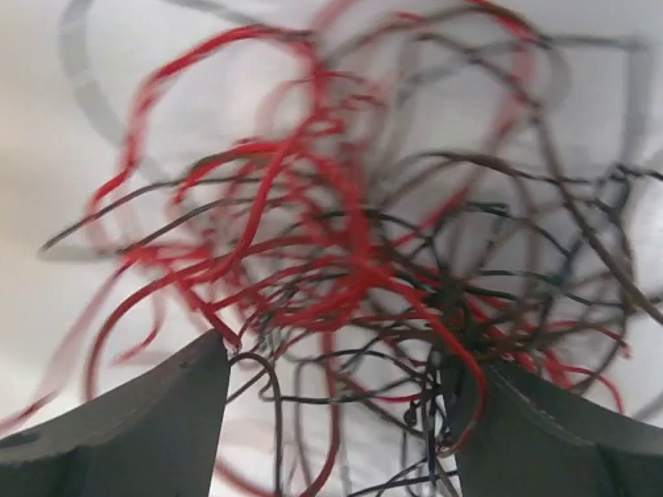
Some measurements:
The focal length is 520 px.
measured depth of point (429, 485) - 19 cm
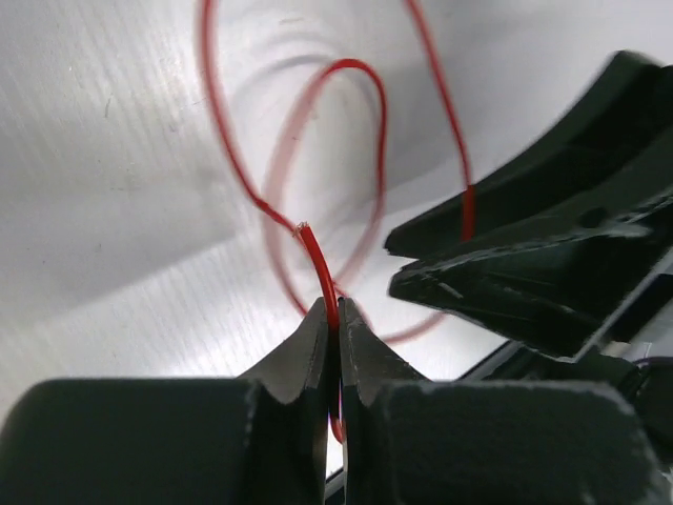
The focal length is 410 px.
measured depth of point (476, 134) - 23 cm
